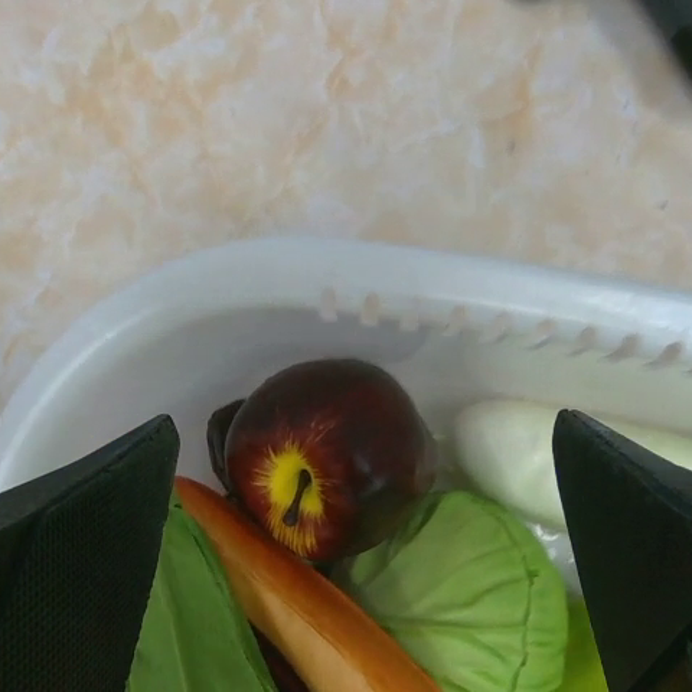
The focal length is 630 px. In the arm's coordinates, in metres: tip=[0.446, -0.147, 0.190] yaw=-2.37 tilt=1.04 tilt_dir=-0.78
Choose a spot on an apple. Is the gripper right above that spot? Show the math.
Apple: pixel (322, 446)
Where the gripper would land: (374, 433)
Gap right in the picture ~ -0.016 m
Gap up in the picture ~ -0.004 m
Picture right, in the arm's axes = (cos(yaw), sin(yaw)) = (cos(-2.37), sin(-2.37)) = (-0.717, -0.697)
Picture up, in the arm's axes = (-sin(yaw), cos(yaw)) = (0.697, -0.717)
Move = gap right * picture right + gap up * picture up = -0.016 * (-0.717, -0.697) + (-0.004) * (0.697, -0.717) = (0.009, 0.014) m
Goal = tip + move = (0.446, -0.147) + (0.009, 0.014) = (0.455, -0.133) m
Length of the move = sqrt(0.009**2 + 0.014**2) = 0.017 m
Lined up (within 0.02 m)? 0.017 < 0.02, so yes
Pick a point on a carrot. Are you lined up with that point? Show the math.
Carrot: pixel (343, 655)
Where the gripper would land: (374, 433)
Gap right in the picture ~ -0.009 m
Gap up in the picture ~ -0.068 m
Picture right, in the arm's axes = (cos(yaw), sin(yaw)) = (cos(-2.37), sin(-2.37)) = (-0.717, -0.697)
Picture up, in the arm's axes = (-sin(yaw), cos(yaw)) = (0.697, -0.717)
Move = gap right * picture right + gap up * picture up = -0.009 * (-0.717, -0.697) + (-0.068) * (0.697, -0.717) = (-0.041, 0.055) m
Goal = tip + move = (0.446, -0.147) + (-0.041, 0.055) = (0.405, -0.092) m
Length of the move = sqrt((-0.041)**2 + 0.055**2) = 0.069 m
Lined up (within 0.02 m)? 0.069 >= 0.02, so no
